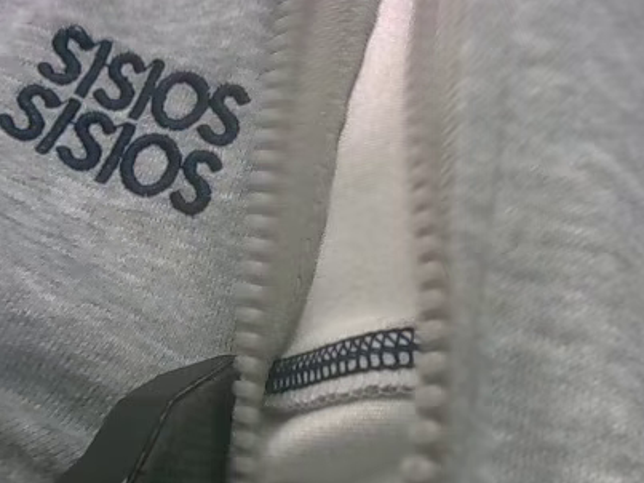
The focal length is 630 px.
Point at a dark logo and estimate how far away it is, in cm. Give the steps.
Location: (182, 101)
Edge pixels: (33, 83), (214, 151)
Size in pixels = sqrt((214 - 33)^2 + (151 - 83)^2) = 193 px
Actual size ≈ 3.6 cm
Depth = focal length * actual size / size in pixels = 630 * 3.6 / 193 = 11.8 cm
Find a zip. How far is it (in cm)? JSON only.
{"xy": [291, 85], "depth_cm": 11.2}
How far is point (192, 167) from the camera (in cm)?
11.2
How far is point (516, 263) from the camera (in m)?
0.081
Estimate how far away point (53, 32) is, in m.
0.118
